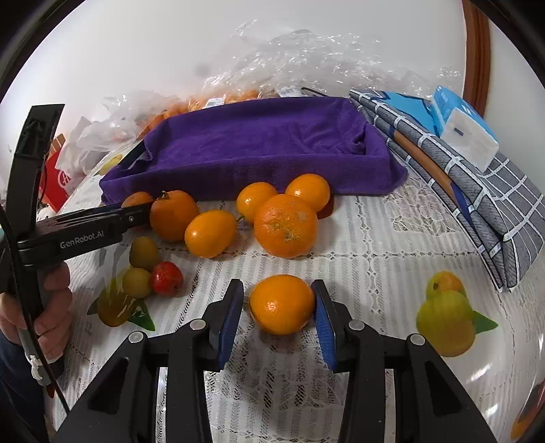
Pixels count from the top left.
<question>narrower than 1 centimetre, the smoother orange near 282,302?
(A) No (B) Yes</question>
<answer>(A) No</answer>
<question>Depth reading at the smoother orange near 282,302?
(A) 9 centimetres (B) 19 centimetres</question>
<answer>(A) 9 centimetres</answer>
